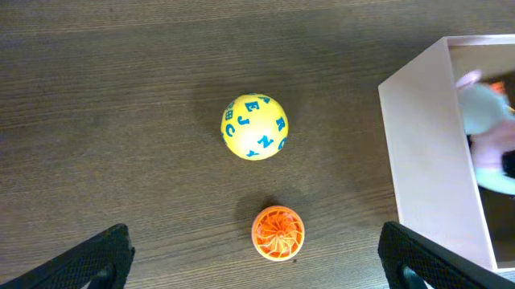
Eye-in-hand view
Check the distance from my fingertips to the lettered yellow ball located at <254, 128>. Answer in m. Return JSON.
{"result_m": 0.145}
In this wrist-cam shot, is the orange ribbed disc toy located at <278, 227> on the left or the right side of the fingers? Return JSON.
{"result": "right"}
What's the camera depth reading for the orange ribbed disc toy located at <278, 227> (m)? Return JSON.
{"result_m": 0.252}
